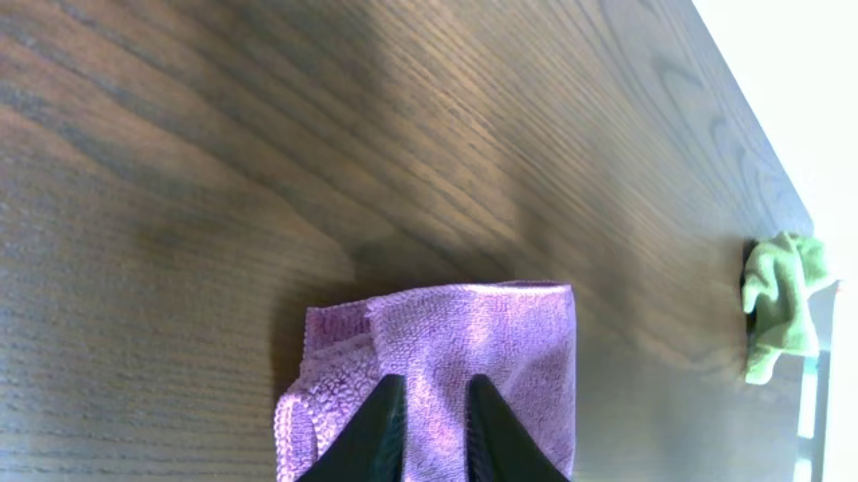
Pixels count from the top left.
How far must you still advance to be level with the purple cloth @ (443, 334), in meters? 0.059 m along the approach axis.
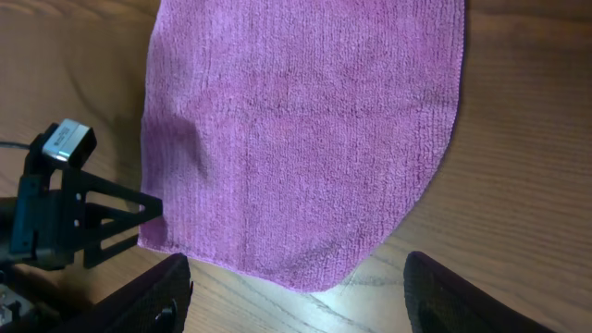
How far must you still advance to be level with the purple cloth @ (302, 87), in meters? 0.193 m along the approach axis.
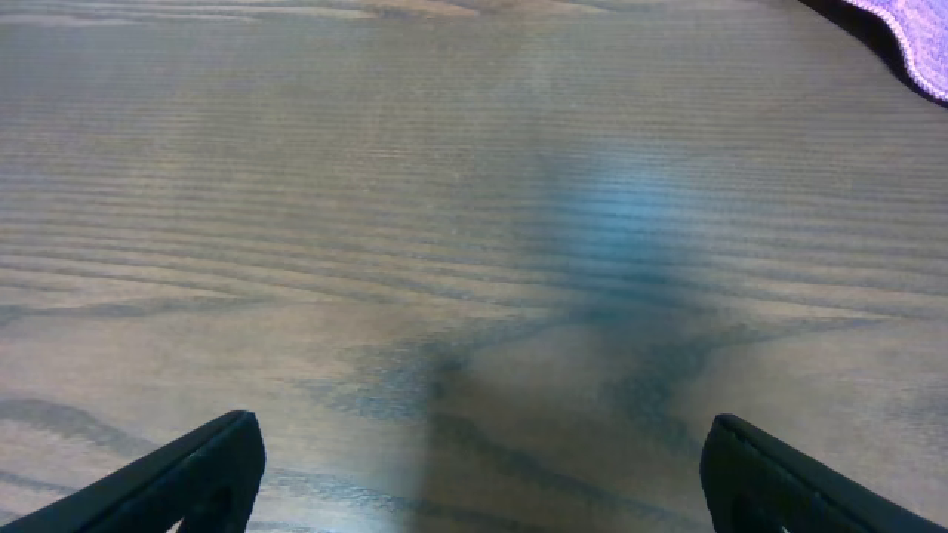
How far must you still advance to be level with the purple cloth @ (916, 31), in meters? 0.195 m along the approach axis.
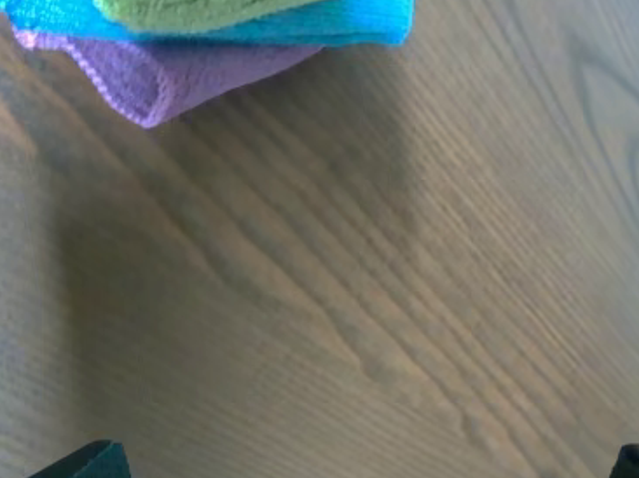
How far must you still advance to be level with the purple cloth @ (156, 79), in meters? 0.118 m along the approach axis.
